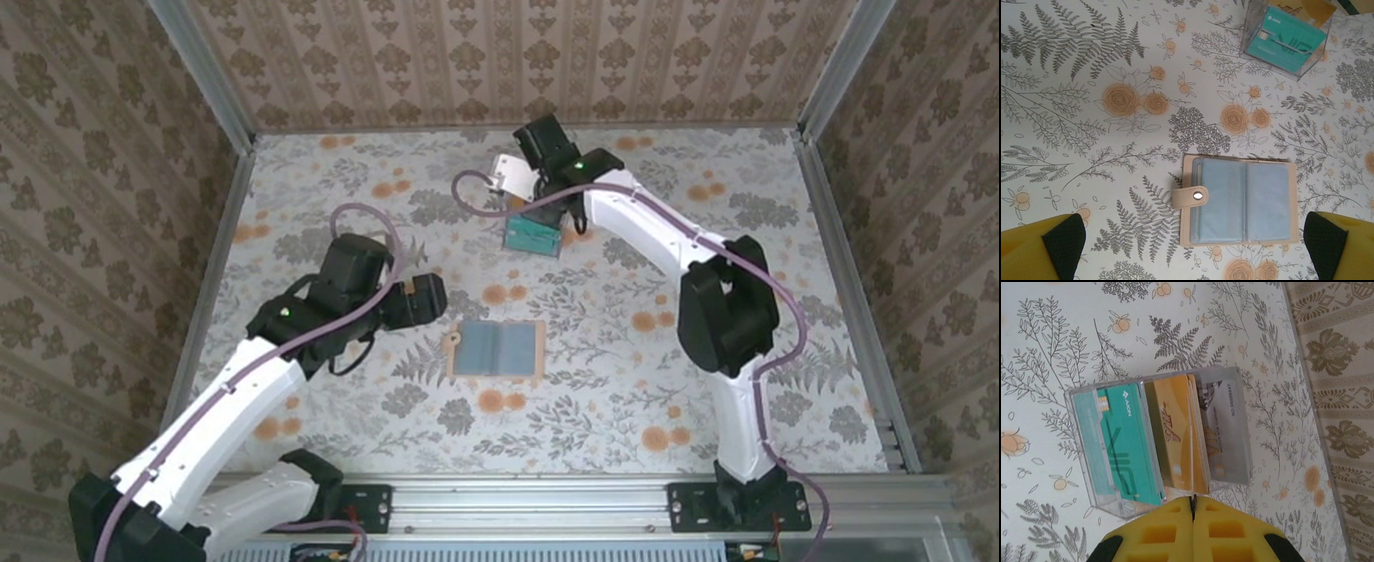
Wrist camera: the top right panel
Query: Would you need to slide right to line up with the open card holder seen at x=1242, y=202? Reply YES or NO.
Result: YES
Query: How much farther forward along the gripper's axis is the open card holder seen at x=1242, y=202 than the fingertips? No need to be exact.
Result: 15cm
